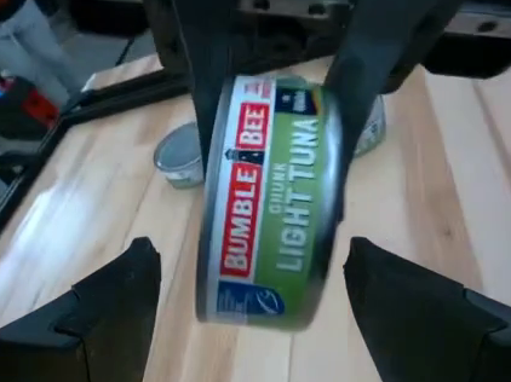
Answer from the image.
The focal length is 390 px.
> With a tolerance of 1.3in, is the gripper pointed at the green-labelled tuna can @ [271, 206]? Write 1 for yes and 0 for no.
1
